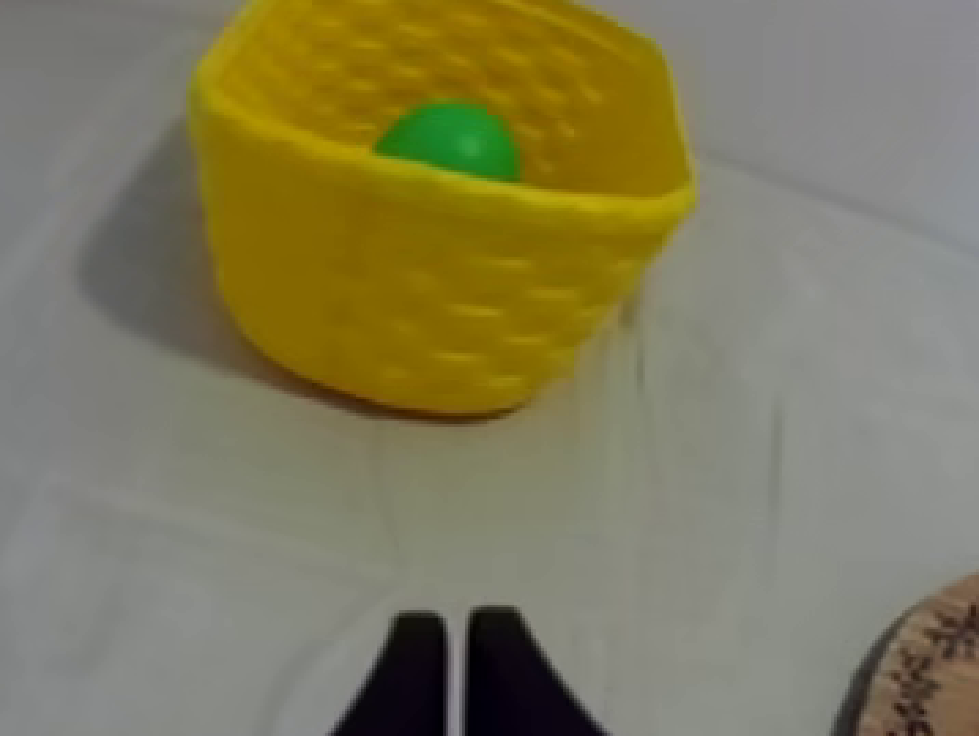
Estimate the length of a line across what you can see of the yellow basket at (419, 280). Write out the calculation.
Physical span ≈ 17.3 cm
Edge pixels: (193, 108), (647, 260)
Apparent span = √((647 − 193)² + (260 − 108)²) = 479 px
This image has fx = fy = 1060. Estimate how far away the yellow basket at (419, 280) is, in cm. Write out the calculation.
Distance from the camera = focal length × physical span ÷ apparent span = 1060 × 17.3 ÷ 479 = 38.3 cm
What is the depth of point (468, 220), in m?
0.35
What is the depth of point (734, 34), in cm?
61.0
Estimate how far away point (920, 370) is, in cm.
54.3
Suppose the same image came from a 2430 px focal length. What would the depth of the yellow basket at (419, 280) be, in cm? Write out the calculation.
Distance from the camera = focal length × physical span ÷ apparent span = 2430 × 17.3 ÷ 479 = 87.8 cm
